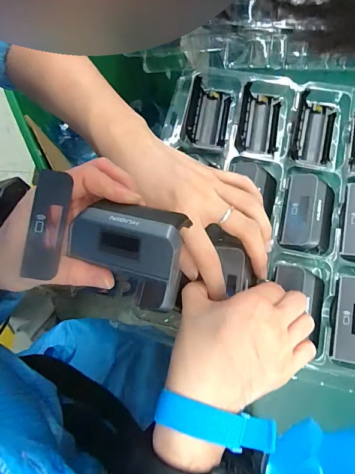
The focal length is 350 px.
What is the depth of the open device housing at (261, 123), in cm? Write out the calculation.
Edges: (253, 81), (245, 152)
True size ≈ 7.5 cm
Size in the image = √((253 − 245)² + (152 − 81)²) = 71 px
Distance = focal length × true size / size in the image = 350 × 7.5 / 71 = 37.0 cm
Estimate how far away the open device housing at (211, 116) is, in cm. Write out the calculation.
Edges: (201, 76), (191, 142)
True size ≈ 7.2 cm
Size in the image = √((201 − 191)² + (142 − 76)²) = 67 px
Distance = focal length × true size / size in the image = 350 × 7.2 / 67 = 37.6 cm
